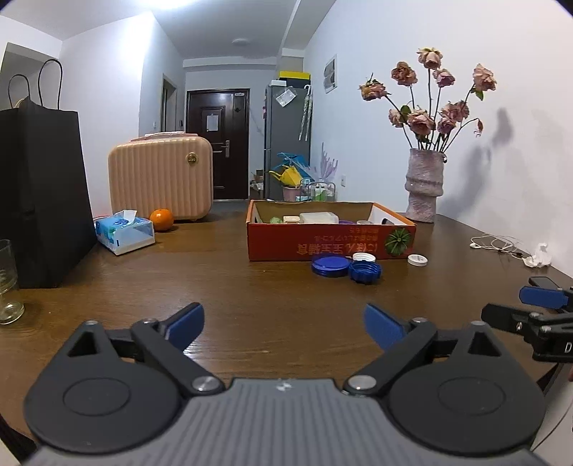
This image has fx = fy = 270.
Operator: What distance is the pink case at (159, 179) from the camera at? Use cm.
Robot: 65.4
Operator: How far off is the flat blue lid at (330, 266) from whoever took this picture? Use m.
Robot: 0.431
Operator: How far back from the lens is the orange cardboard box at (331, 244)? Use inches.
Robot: 18.7
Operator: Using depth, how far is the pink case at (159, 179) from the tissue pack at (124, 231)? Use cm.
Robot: 23.0
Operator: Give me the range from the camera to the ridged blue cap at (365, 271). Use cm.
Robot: 40.2
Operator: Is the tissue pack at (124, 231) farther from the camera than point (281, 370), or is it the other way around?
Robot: tissue pack at (124, 231)
